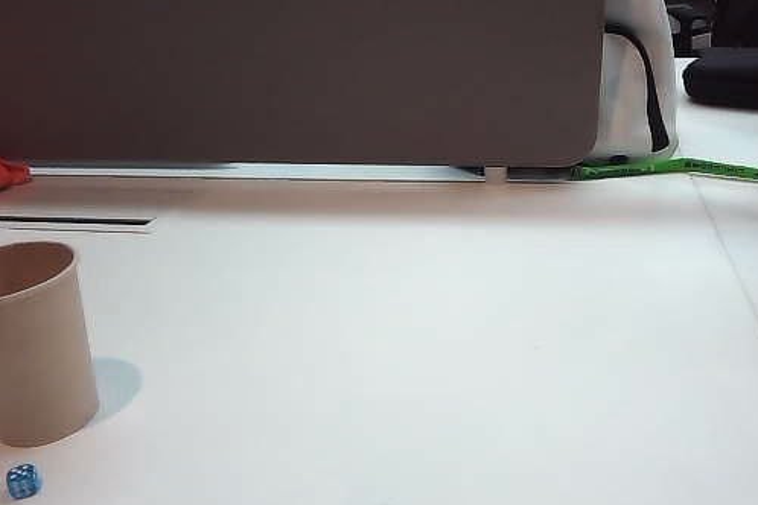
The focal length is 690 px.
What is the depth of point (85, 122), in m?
0.749
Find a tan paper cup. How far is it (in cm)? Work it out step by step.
Pixel: (22, 353)
Edges: (5, 247), (36, 445)
Span in pixels = sqrt((36 - 5)**2 + (445 - 247)**2) = 200 px
Real span ~ 11.0 cm
Distance from the camera = focal length * real span / span in pixels = 690 * 11.0 / 200 = 38.0 cm
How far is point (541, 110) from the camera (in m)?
0.669
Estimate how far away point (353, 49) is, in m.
0.668
